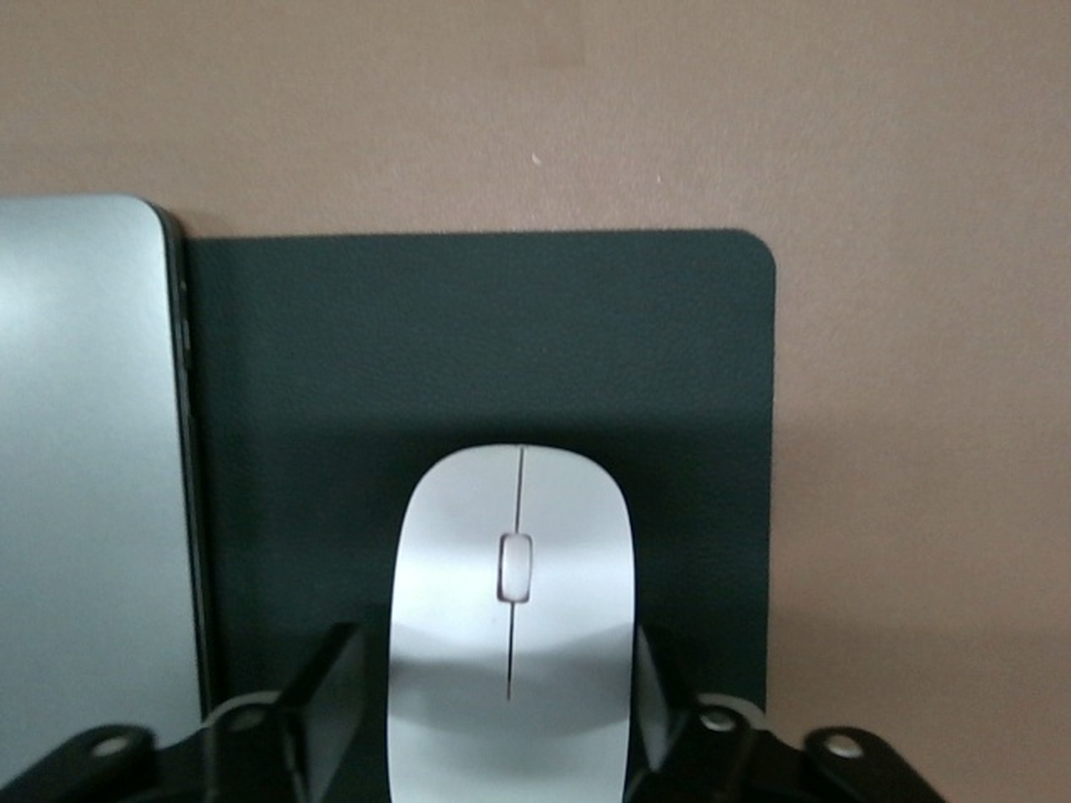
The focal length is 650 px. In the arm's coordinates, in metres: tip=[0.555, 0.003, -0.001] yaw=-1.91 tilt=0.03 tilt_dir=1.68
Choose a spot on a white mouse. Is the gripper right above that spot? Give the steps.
White mouse: at (511, 636)
Where the gripper would land: (500, 653)
Offset right in the image ≈ 0.004 m
Offset up in the image ≈ 0.013 m
Image right, in the arm's axes = (cos(yaw), sin(yaw)) = (cos(-1.91), sin(-1.91)) = (-0.333, -0.943)
Image up, in the arm's axes = (-sin(yaw), cos(yaw)) = (0.943, -0.333)
Move = offset right × image right + offset up × image up = 0.004 × (-0.333, -0.943) + 0.013 × (0.943, -0.333) = (0.011, -0.008) m
Goal = tip + move = (0.555, 0.003) + (0.011, -0.008) = (0.566, -0.005) m
Length of the move = √(0.011² + (-0.008)²) = 0.014 m
Lined up (within 0.02 m)? 0.014 < 0.02, so yes
